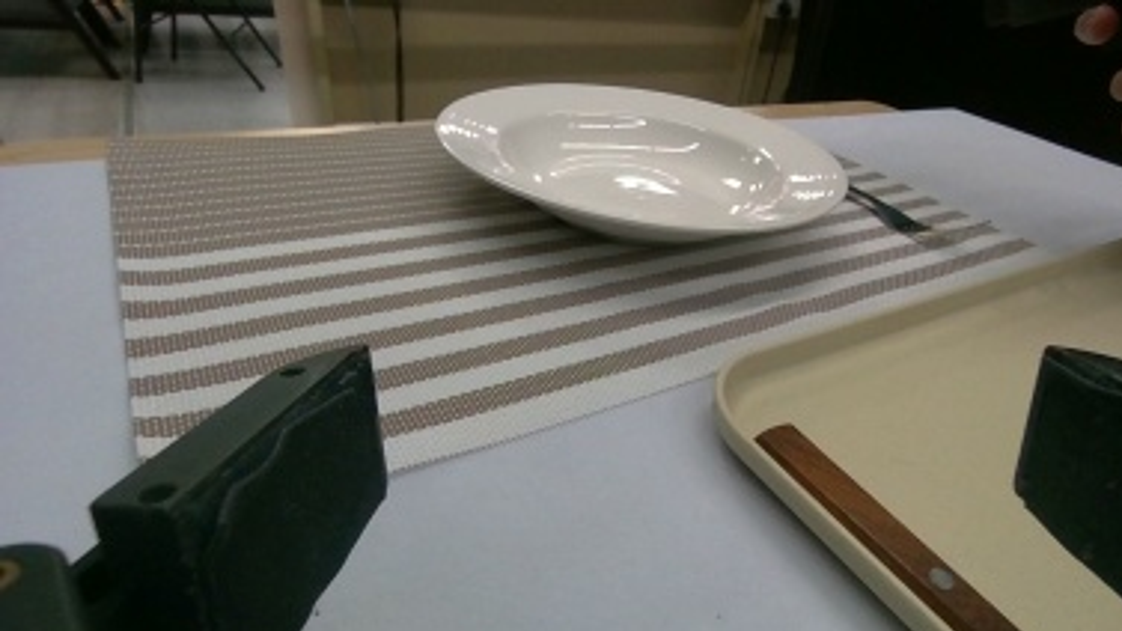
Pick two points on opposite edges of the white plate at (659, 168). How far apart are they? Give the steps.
Actual size ≈ 19.8 cm
Edge pixels: (438, 131), (840, 198)
Size in the image = sqrt((840 - 438)^2 + (198 - 131)^2) = 408 px
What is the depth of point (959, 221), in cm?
40.9
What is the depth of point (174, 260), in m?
0.25
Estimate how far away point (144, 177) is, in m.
0.31
